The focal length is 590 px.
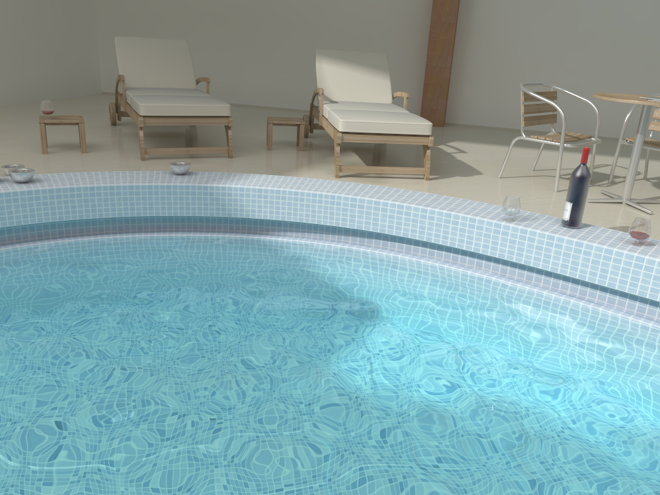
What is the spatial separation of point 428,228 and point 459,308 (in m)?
0.66

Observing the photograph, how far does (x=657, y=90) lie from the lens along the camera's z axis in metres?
6.88

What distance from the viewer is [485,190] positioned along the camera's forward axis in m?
4.27

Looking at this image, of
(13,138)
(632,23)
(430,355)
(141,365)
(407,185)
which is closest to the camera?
(141,365)

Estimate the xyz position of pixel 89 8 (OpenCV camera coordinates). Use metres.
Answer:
(-3.31, -3.29, 8.05)

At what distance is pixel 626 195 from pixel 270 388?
3110mm

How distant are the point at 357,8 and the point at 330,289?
539 cm

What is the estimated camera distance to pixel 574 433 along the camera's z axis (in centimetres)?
204

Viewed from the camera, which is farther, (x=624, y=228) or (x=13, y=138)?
(x=13, y=138)

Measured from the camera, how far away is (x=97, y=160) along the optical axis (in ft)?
14.5

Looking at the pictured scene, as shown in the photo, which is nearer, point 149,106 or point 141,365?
point 141,365

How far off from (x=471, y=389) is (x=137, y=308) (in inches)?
60.4

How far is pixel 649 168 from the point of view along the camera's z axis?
5.48 meters

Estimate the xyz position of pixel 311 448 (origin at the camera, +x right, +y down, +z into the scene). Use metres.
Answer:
(-0.06, 0.64, 1.88)

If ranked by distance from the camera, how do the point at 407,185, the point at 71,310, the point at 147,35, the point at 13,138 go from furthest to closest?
the point at 147,35, the point at 13,138, the point at 407,185, the point at 71,310

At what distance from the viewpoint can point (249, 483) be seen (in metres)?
1.72

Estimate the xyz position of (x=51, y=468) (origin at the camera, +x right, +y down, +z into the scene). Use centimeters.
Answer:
(-82, 65, 173)

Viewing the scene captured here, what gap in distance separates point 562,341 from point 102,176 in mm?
2810

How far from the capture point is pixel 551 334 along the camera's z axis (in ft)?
8.97

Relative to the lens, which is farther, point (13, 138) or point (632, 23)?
point (632, 23)

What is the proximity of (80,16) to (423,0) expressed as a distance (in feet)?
15.0

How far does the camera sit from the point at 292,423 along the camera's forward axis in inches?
78.4

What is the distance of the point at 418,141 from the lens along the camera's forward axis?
434 centimetres
